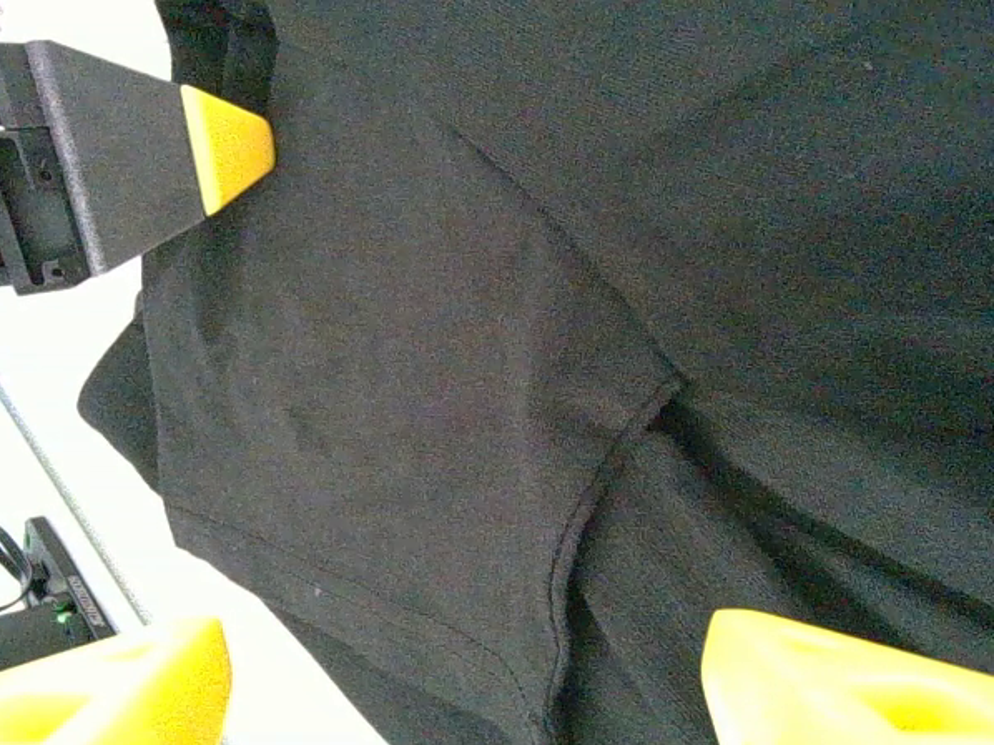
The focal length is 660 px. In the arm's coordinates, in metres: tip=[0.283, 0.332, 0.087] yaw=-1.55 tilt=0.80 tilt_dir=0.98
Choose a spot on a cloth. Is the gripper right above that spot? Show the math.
Cloth: pixel (585, 341)
Where the gripper would land: (657, 551)
Gap right in the image ≈ -0.017 m
Gap up in the image ≈ 0.047 m
Image right, in the arm's axes = (cos(yaw), sin(yaw)) = (cos(-1.55), sin(-1.55)) = (0.021, -1.000)
Image up, in the arm's axes = (-sin(yaw), cos(yaw)) = (1.000, 0.021)
Move = gap right * image right + gap up * image up = -0.017 * (0.021, -1.000) + 0.047 * (1.000, 0.021) = (0.047, 0.018) m
Target = tip + move = (0.283, 0.332) + (0.047, 0.018) = (0.330, 0.350) m
Distance to move = sqrt(0.047^2 + 0.018^2) = 0.050 m
Lined up (within 0.02 m)? 0.050 >= 0.02, so no
